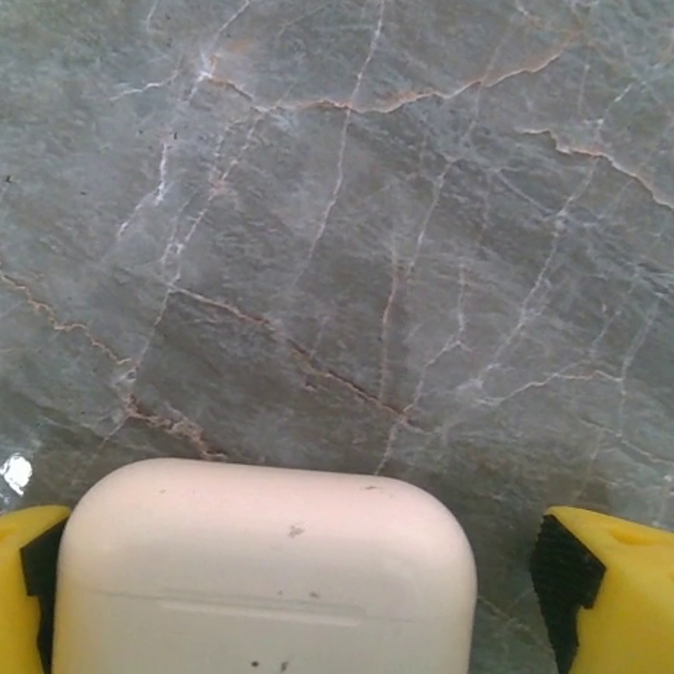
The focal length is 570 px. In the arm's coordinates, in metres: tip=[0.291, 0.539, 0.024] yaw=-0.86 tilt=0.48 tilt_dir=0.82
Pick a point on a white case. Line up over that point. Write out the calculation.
White case: at (263, 534)
Spot straight below the gripper: (307, 533)
Gap right in the picture ≈ -0.004 m
Gap up in the picture ≈ 0.007 m
Picture right, in the arm's axes = (cos(yaw), sin(yaw)) = (cos(-0.86), sin(-0.86)) = (0.652, -0.758)
Picture up, in the arm's axes = (-sin(yaw), cos(yaw)) = (0.758, 0.652)
Move = gap right · picture right + gap up · picture up = -0.004 · (0.652, -0.758) + 0.007 · (0.758, 0.652) = (0.003, 0.008) m
Target = tip + move = (0.291, 0.539) + (0.003, 0.008) = (0.294, 0.547) m
Distance to move = √(0.003² + 0.008²) = 0.009 m
Lined up already (within 0.02 m)? 0.009 < 0.02, so yes
